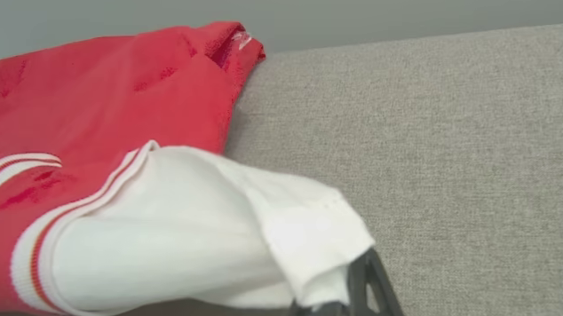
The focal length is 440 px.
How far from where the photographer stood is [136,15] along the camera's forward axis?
60.1cm

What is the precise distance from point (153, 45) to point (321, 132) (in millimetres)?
159

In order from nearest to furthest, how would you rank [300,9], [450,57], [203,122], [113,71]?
[203,122] → [450,57] → [113,71] → [300,9]

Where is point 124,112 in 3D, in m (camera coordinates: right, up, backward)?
(-0.090, 0.026, -0.270)

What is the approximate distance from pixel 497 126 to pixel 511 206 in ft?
0.179

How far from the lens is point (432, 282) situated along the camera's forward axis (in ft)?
0.541

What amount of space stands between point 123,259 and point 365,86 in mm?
197

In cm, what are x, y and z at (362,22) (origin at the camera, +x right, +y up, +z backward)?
(9.4, 15.3, -51.2)

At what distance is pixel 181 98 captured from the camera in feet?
0.869

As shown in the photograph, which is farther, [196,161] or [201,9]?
[201,9]

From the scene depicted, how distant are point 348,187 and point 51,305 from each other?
133 mm

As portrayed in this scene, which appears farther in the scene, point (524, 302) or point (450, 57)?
point (450, 57)

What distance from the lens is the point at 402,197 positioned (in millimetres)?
200

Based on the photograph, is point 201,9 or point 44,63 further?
point 201,9

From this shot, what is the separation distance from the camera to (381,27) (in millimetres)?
509

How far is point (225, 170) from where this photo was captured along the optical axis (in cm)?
12.4

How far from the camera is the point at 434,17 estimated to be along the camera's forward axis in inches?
18.93

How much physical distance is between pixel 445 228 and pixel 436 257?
16 mm

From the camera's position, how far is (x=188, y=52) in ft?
1.064

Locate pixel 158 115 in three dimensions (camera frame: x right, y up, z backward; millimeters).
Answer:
(-68, 23, -259)

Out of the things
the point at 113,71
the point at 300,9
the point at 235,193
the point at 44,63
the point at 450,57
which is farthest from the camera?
the point at 300,9

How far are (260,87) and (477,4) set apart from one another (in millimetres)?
288

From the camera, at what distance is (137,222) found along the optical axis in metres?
0.126
